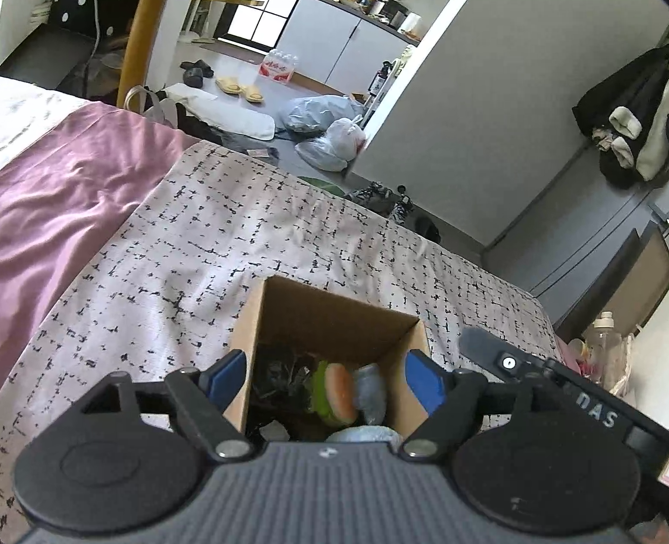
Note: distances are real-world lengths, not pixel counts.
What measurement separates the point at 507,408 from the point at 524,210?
177.2 centimetres

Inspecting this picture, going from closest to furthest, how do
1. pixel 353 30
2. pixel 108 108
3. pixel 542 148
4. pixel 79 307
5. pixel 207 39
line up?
pixel 79 307, pixel 108 108, pixel 542 148, pixel 353 30, pixel 207 39

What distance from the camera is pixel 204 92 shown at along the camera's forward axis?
1.483 m

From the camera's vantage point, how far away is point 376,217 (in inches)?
21.87

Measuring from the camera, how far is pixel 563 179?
4.205 feet

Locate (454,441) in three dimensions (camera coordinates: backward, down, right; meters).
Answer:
(-0.063, 0.039, 0.028)

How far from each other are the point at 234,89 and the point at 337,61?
913mm

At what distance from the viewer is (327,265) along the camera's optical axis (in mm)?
421

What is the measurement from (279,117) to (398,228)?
53.31 inches

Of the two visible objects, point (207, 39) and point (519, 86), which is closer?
point (519, 86)

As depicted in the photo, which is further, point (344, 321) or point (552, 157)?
point (552, 157)

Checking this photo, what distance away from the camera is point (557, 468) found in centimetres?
4.4

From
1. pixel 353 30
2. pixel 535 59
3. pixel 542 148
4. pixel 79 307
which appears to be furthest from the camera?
pixel 353 30

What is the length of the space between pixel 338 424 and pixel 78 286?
0.285 metres

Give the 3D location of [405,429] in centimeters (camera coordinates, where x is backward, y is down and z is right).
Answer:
(-25.5, 13.8, 6.4)

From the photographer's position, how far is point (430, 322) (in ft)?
1.482

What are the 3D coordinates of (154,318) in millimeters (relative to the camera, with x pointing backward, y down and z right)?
(-269, 44, -172)

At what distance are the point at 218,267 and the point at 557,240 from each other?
1491 millimetres

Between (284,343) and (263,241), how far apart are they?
15.4 centimetres

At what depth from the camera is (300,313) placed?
279 mm

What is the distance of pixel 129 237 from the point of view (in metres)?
0.321

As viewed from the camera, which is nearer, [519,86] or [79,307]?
[79,307]

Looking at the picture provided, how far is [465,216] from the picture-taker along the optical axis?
159.8cm
